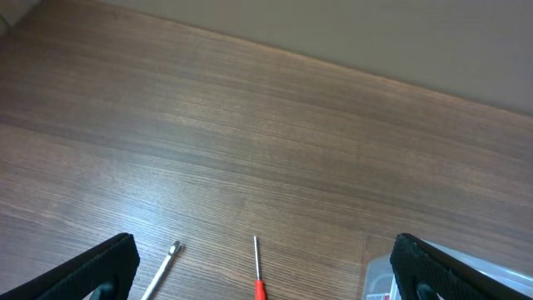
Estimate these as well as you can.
Suppose the bin @ column 379, row 279 moved straight down the image without any sideways drift. Would it end up in the left half of the frame? Answer: no
For the silver shaft @ column 165, row 268 to be deleted by the crop, which half of the frame should be trimmed off, right or left? Answer: left
If the photo were rotated a quarter turn clockwise, would the silver shaft @ column 165, row 268 end up nearer the bottom or top? Answer: top
If I push the bin @ column 379, row 279 from its right side, will it move away from the centre or toward the centre of the photo? Answer: toward the centre
